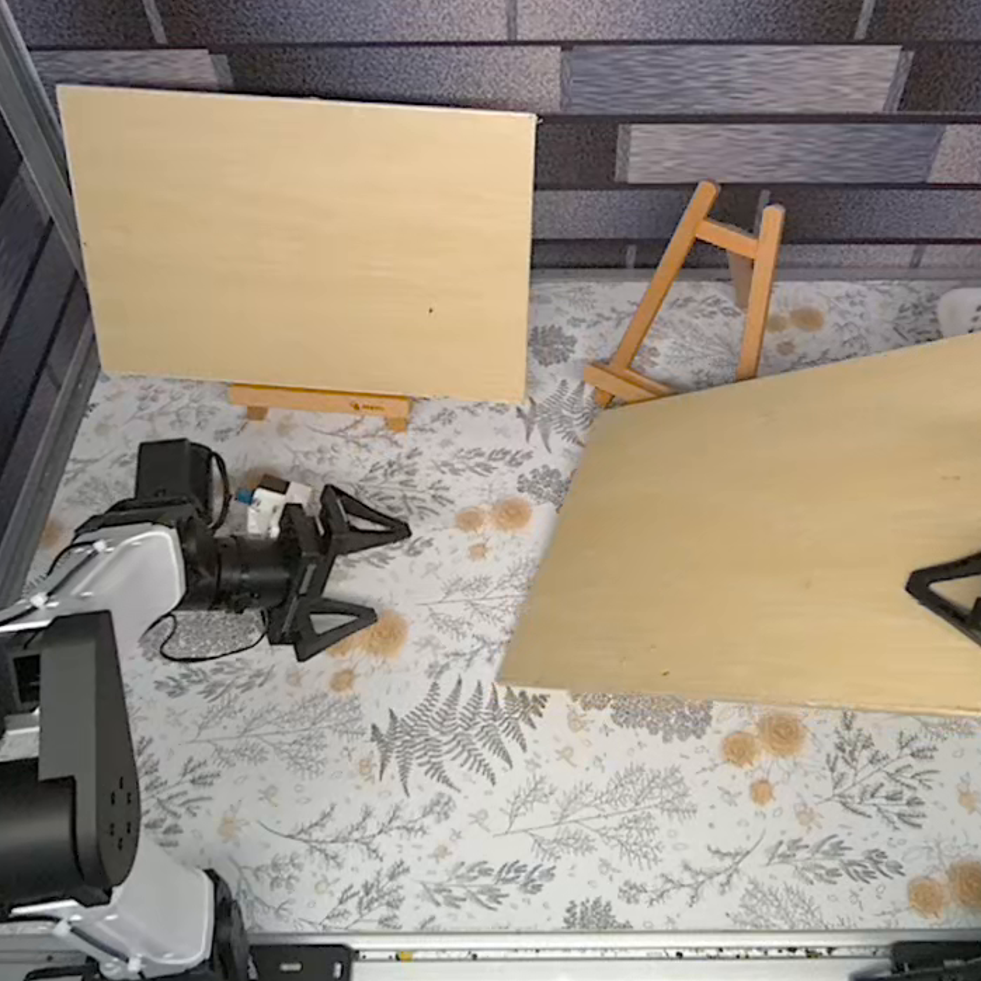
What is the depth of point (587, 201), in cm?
120.1
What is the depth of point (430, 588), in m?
0.971
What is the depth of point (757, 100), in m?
1.098
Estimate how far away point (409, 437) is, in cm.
108.2
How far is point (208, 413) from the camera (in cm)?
110.6
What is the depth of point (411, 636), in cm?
94.5
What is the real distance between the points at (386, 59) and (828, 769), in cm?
80.0
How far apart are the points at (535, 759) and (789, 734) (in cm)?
22.2
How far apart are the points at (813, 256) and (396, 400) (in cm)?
56.1
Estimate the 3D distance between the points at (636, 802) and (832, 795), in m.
0.166
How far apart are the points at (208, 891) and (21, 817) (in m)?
0.249
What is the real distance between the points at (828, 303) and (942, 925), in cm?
66.5
